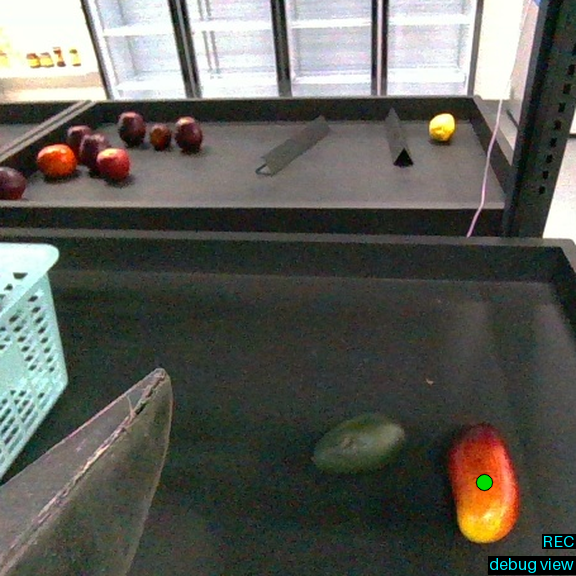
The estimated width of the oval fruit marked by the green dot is 63 mm.
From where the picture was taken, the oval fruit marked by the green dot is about 458 mm away.
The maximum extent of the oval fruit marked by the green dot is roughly 106 mm.
